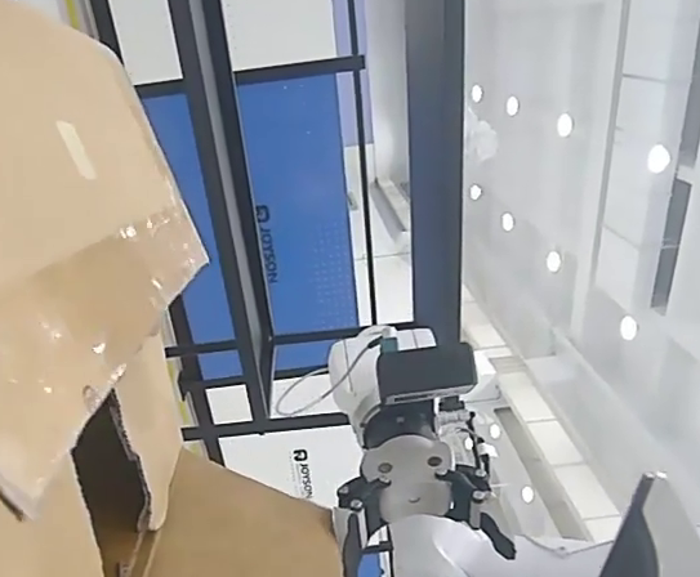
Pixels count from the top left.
how far away is point (331,17) from the camera in this shot
Use cm. Digits only.
292
how far away is point (342,22) from the camera in this shot
Use cm. Digits only.
293
how far away is point (175,95) from the camera in this shot
Use cm. Digits only.
297
how far away is point (491,258) from the camera in this shot
Use cm. Digits only.
693
how far away is point (302,138) from the camera in this shot
Use cm. Digits only.
306
